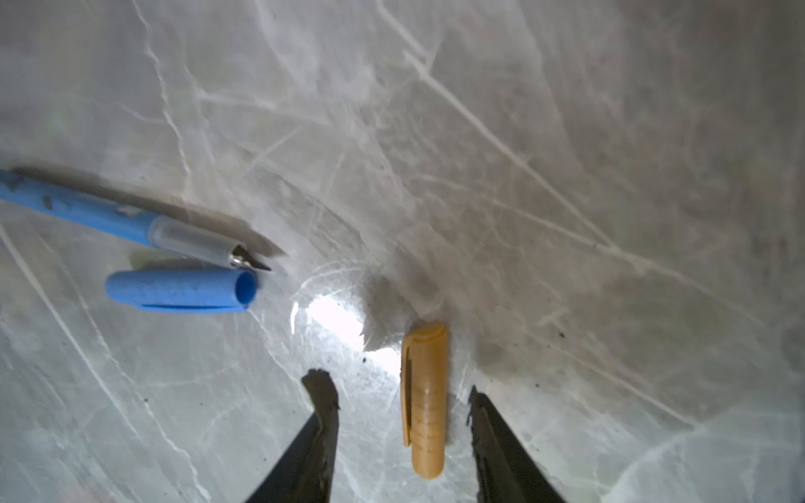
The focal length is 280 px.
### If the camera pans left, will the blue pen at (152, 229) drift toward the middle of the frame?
Yes

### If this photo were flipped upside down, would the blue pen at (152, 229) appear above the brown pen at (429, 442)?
No

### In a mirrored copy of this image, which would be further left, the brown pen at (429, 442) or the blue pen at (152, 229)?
The brown pen

